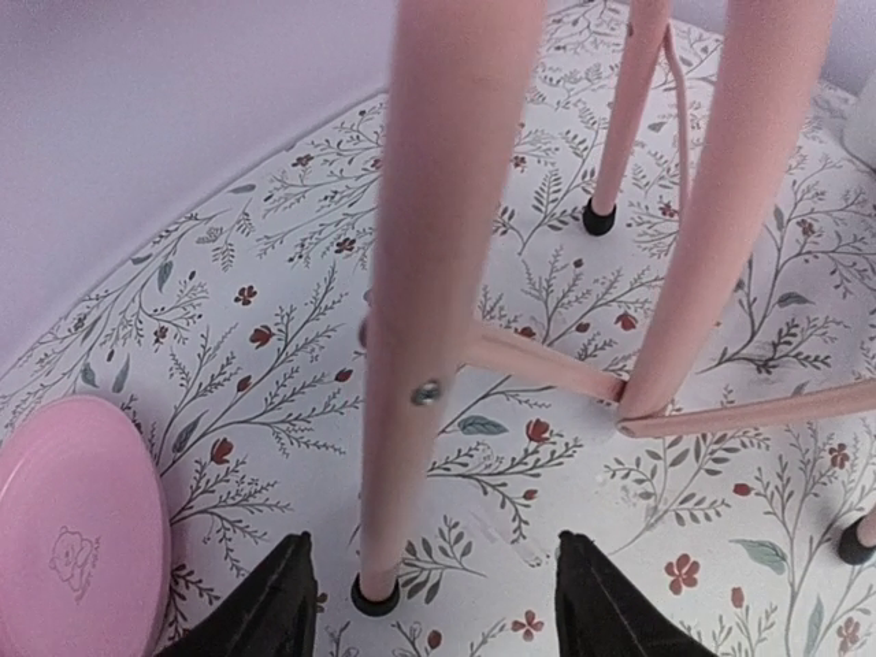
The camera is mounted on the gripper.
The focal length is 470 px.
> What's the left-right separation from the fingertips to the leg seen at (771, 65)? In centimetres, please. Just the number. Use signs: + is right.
5.8
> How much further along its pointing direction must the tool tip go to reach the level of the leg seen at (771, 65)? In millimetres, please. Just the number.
10
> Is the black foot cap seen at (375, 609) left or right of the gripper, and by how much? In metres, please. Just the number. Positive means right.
-0.025
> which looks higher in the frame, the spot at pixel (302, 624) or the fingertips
the fingertips
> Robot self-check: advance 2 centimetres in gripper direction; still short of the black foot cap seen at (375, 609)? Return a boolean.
true
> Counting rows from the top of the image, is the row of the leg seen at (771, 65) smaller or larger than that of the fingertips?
smaller
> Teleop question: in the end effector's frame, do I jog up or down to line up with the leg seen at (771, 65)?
up
